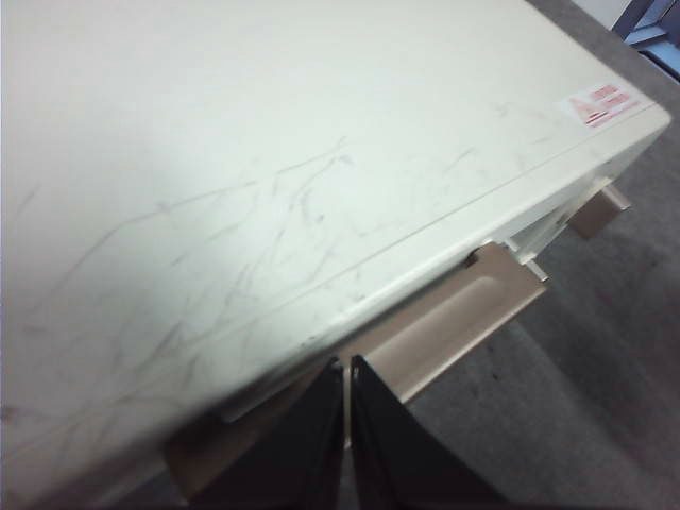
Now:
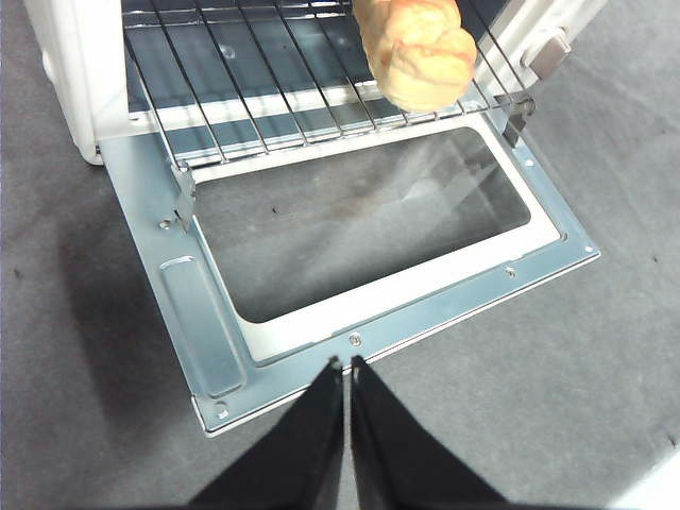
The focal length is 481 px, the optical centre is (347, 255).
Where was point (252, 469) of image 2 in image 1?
on the gripper
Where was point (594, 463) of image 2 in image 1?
out of view
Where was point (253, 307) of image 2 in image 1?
out of view
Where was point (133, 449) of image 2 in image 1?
out of view
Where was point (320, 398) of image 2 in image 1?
on the gripper
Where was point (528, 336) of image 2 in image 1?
out of view
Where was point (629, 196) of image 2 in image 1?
[640, 369]
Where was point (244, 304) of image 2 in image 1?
out of view
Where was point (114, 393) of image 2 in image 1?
out of view
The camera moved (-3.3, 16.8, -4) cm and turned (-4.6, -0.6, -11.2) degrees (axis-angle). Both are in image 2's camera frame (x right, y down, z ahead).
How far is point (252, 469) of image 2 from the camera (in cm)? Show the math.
Same point in image 1: it moves with the camera, so can't triangulate
Depth by eye ≈ 7.3 cm
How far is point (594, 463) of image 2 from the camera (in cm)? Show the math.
Same point in image 1: out of view, so can't triangulate
Depth by eye ≈ 32.0 cm
